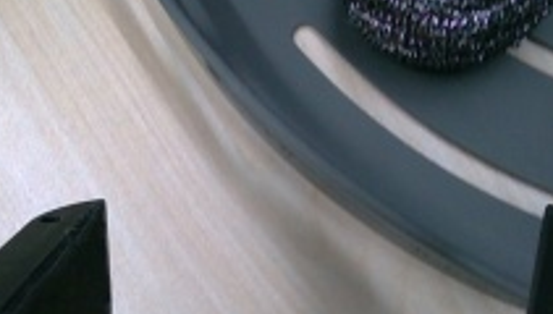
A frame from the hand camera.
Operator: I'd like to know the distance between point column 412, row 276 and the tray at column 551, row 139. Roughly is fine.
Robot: They're about 57 millimetres apart.
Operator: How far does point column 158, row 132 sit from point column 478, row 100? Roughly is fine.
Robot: That's roughly 96 millimetres.
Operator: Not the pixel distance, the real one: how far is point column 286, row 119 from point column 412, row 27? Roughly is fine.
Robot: roughly 45 millimetres
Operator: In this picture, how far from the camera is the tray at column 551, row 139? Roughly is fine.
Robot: The camera is 168 millimetres from the tray at column 551, row 139.
